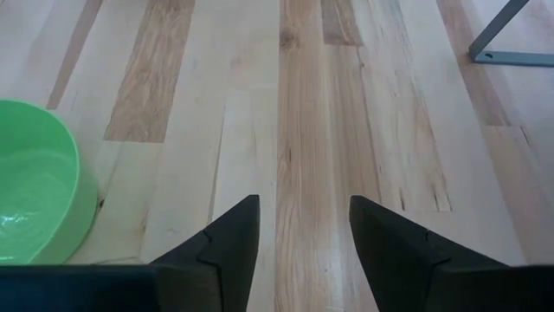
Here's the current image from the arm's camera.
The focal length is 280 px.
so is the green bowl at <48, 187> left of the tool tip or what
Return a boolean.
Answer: True
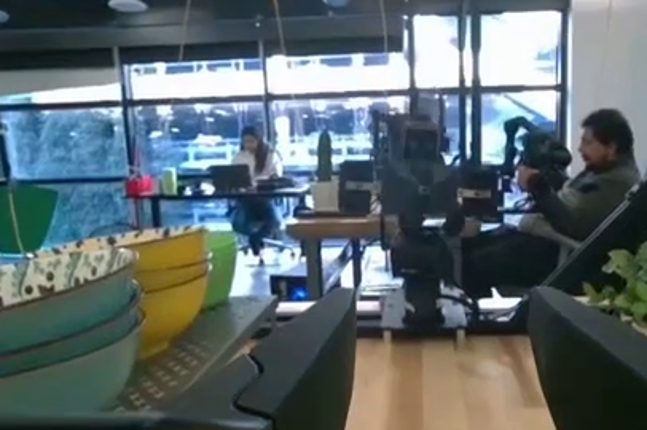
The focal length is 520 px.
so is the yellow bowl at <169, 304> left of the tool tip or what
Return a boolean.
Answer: True
